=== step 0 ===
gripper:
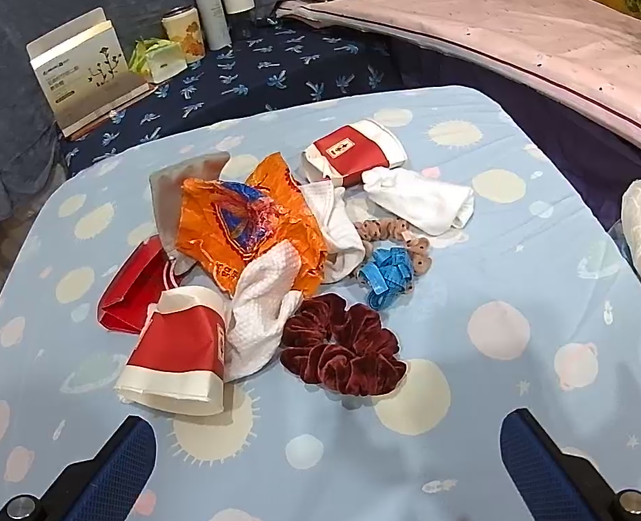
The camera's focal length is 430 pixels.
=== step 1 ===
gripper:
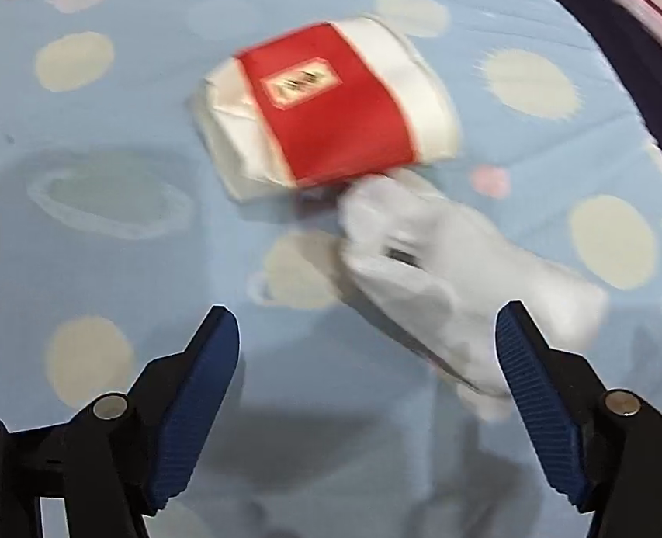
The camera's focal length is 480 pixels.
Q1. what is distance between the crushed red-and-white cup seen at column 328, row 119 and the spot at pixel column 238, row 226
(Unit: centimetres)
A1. 5.4

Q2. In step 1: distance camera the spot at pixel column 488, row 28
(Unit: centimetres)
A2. 26.7

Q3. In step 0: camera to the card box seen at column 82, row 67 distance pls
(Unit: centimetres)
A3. 79.8

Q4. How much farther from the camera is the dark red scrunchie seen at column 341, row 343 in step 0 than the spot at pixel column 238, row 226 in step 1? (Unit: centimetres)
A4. 10.4

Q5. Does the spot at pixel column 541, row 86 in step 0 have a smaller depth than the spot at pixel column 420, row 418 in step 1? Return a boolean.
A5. False

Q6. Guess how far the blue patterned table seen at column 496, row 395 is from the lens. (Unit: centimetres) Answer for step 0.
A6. 25.4

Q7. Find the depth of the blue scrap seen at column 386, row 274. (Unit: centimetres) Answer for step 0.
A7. 30.0

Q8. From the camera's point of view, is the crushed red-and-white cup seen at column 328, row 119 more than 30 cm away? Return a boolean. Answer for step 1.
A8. False

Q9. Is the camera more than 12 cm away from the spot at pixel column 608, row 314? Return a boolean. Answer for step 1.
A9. True

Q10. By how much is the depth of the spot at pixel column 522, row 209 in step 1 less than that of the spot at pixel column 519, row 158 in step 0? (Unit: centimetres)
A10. 21.6

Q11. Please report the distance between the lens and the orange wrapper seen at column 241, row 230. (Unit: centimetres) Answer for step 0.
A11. 33.1

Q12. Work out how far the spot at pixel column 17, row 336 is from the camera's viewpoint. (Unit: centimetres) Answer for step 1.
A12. 14.9

